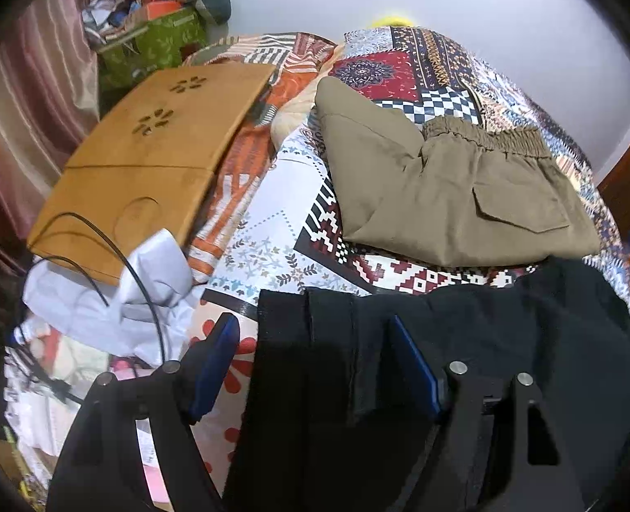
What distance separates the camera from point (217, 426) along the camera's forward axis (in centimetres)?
10.0

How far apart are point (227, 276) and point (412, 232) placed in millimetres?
125

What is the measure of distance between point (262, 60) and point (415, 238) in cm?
62.4

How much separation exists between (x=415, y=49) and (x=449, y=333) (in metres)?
0.531

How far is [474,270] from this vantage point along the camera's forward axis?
17.3 centimetres

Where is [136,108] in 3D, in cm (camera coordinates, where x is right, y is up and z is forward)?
(-34.5, 28.2, 33.1)

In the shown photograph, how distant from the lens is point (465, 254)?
0.164 metres

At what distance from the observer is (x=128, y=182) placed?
0.255m

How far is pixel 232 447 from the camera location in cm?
9.6

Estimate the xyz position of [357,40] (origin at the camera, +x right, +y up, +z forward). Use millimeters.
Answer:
(99, 505, 424)

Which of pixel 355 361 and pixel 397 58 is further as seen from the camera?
pixel 397 58

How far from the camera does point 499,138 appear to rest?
0.223 meters

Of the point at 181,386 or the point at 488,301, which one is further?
the point at 488,301

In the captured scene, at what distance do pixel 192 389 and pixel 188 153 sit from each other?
0.310 metres

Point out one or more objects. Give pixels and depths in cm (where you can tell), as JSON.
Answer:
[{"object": "patterned bed", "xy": [271, 242], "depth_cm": 14.8}, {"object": "green bag", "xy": [148, 49]}, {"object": "wooden lap desk", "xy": [148, 151], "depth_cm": 28.1}, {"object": "black cable", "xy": [140, 284]}, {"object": "striped curtain", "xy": [39, 102]}]

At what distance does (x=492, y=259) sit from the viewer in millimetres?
161

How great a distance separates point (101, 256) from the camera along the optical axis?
211 mm
